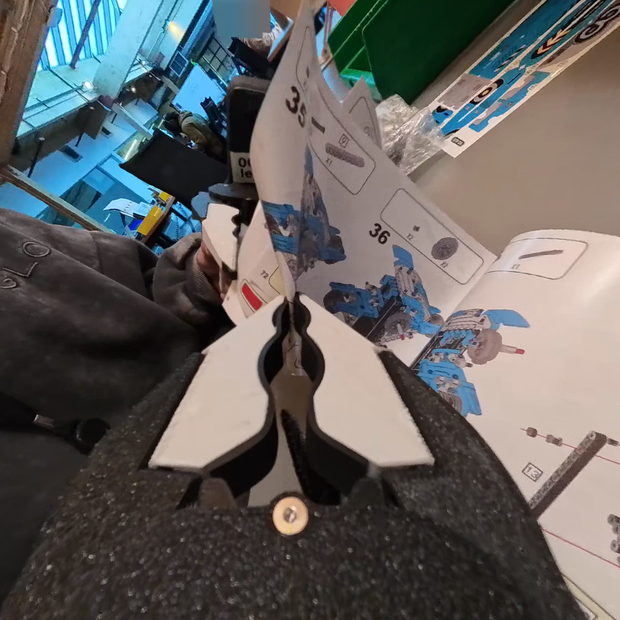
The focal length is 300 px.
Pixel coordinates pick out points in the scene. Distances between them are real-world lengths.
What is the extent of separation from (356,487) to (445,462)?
0.02 meters

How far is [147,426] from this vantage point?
6.8cm

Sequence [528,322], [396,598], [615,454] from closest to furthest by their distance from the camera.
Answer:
1. [396,598]
2. [615,454]
3. [528,322]

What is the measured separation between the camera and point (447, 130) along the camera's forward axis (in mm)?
321

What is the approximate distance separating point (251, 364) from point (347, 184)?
110 mm

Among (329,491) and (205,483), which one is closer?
(205,483)

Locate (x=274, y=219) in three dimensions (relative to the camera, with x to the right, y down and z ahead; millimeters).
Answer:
(-16, -39, 130)

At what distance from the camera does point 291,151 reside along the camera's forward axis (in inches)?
5.04

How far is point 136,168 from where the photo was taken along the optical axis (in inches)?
44.59

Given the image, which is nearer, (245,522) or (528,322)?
(245,522)

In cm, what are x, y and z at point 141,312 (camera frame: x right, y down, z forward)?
(-19.7, 0.3, 33.4)

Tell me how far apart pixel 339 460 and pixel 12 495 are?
288 mm

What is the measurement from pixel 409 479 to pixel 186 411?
2.12 inches

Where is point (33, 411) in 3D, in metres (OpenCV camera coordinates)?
(-0.241, 0.088, 0.240)

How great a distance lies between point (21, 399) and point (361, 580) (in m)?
0.32

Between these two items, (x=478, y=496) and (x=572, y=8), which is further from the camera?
(x=572, y=8)

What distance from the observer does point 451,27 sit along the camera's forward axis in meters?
0.37

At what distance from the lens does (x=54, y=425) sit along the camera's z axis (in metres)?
0.24

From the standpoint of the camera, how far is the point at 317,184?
144 mm

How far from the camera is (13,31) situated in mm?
3515

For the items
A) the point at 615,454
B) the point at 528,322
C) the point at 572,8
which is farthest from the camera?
the point at 572,8

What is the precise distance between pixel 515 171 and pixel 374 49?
0.25 metres

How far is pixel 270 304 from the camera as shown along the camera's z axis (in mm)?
120
